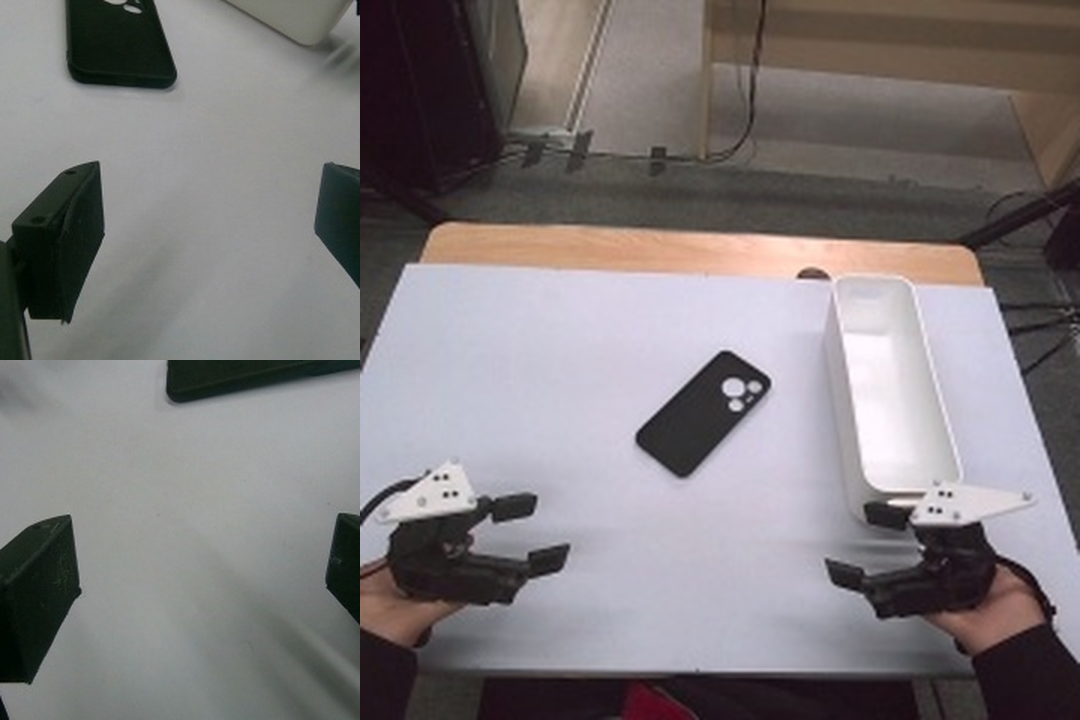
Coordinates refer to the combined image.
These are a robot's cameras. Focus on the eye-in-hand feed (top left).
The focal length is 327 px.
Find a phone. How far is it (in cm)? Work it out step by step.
Pixel: (117, 41)
Edges: (68, 44), (167, 44)
Apparent size = 167 − 68 = 99 px
Real size ≈ 8.0 cm
Depth = focal length × real size ÷ apparent size = 327 × 8.0 ÷ 99 = 26.4 cm
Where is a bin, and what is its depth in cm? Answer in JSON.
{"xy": [294, 18], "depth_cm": 33.1}
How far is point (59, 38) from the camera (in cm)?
25.0
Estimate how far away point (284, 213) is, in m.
0.203
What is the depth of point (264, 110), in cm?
26.3
